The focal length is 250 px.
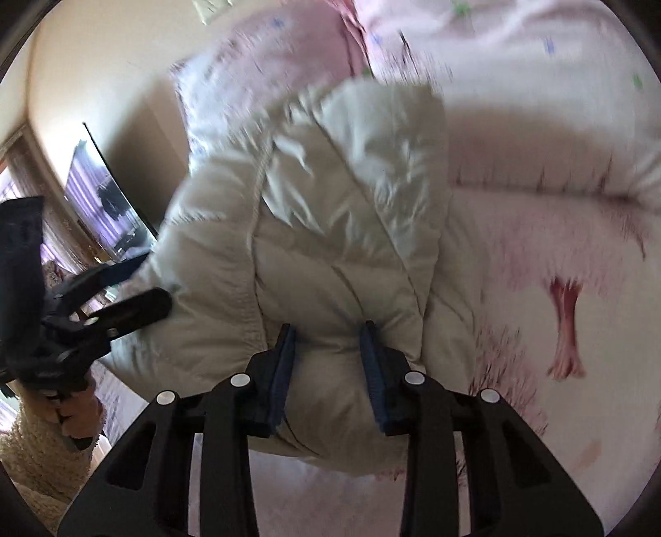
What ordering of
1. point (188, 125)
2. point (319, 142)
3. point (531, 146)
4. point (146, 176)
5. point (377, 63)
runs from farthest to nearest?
point (146, 176) > point (188, 125) > point (377, 63) > point (531, 146) > point (319, 142)

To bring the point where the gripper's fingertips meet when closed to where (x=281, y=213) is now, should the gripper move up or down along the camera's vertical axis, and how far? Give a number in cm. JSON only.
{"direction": "up", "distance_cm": 6.8}

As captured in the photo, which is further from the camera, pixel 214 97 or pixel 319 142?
pixel 214 97

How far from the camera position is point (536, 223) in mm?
194

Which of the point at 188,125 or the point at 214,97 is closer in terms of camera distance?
the point at 214,97

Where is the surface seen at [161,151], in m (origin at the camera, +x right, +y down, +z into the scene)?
(-0.599, -0.412, 0.685)

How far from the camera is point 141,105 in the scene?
0.54 meters

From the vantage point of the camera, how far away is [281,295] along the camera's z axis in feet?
0.41

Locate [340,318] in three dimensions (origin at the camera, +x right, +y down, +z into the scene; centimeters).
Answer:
(0.5, 2.4, 12.1)

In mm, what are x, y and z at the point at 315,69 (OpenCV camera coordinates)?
(-26, -326, 325)

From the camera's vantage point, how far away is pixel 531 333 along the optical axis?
0.14 metres

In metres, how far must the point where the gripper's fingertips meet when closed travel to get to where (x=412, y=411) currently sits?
0.07

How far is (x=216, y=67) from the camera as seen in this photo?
348 millimetres

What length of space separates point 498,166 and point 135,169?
115.2 centimetres

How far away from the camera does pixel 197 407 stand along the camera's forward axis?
0.215 feet

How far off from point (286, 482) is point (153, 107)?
0.96m

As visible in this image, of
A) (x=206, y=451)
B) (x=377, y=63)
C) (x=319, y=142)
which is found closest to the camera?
(x=206, y=451)

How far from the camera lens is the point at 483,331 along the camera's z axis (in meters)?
0.16

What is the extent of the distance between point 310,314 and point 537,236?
0.22 metres

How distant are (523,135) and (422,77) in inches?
5.67

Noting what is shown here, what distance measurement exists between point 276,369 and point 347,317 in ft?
0.16

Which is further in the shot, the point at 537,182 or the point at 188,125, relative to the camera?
the point at 188,125

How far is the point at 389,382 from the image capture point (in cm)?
7.7

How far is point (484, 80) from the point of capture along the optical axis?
0.630 feet

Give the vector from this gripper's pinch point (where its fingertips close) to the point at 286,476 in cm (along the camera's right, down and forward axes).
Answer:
(-3.3, 11.3, 0.6)

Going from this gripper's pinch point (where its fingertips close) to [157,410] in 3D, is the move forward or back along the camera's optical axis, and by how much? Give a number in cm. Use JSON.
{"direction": "back", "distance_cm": 7.4}

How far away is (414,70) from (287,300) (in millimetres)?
320
